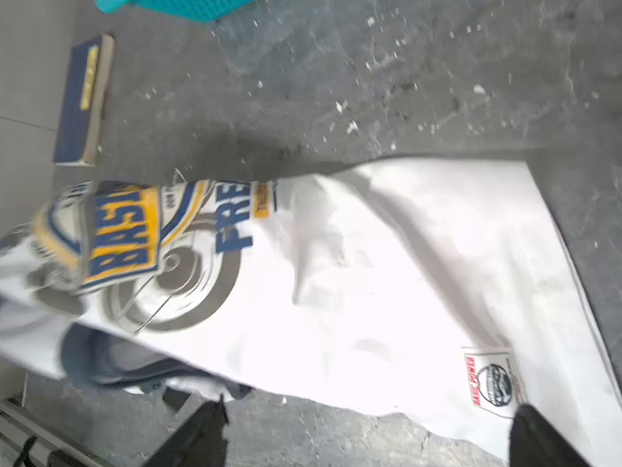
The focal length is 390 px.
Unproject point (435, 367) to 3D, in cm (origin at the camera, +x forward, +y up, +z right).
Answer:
(25.0, -8.0, 8.2)

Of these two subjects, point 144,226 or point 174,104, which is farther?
point 174,104

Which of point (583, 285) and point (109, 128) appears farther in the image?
point (109, 128)

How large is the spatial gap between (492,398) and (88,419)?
1.748 ft

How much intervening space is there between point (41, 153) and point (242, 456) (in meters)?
0.636

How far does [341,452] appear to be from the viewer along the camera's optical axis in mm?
326

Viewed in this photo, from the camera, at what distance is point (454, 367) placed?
24.4cm

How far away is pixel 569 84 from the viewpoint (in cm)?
22.9

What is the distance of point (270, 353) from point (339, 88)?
0.719ft

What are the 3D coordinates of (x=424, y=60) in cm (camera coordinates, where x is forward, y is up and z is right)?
(29.9, 13.3, 9.3)

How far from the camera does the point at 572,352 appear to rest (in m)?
0.223

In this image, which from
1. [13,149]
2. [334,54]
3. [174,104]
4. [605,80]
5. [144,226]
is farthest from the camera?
[13,149]

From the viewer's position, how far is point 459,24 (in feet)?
0.923

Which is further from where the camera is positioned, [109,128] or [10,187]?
[10,187]

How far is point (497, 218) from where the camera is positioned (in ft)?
0.806

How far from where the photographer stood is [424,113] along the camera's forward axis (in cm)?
29.6

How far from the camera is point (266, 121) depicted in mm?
410

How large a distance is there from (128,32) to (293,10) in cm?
34.4

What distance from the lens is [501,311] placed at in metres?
0.244

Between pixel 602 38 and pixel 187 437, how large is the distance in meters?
0.295

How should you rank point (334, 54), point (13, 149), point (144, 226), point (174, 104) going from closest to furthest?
point (144, 226) < point (334, 54) < point (174, 104) < point (13, 149)

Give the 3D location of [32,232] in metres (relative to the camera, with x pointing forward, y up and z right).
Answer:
(0.324, 0.003, -0.199)

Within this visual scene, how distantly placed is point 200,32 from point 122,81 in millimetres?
179
